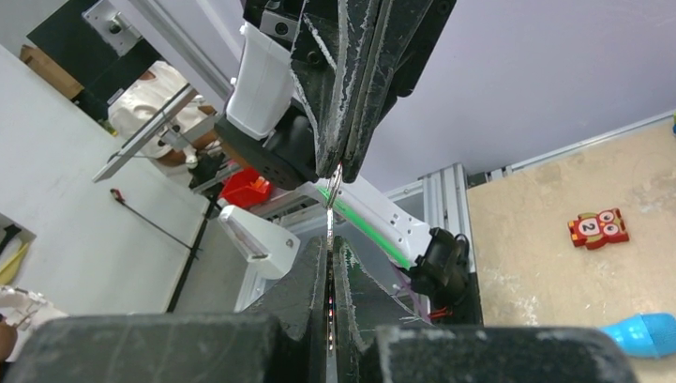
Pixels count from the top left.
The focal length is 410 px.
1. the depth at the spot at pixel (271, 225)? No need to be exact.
~95 centimeters.
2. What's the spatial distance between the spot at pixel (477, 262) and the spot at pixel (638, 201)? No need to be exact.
~25 centimeters.
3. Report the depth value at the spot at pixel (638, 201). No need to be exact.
~60 centimeters.
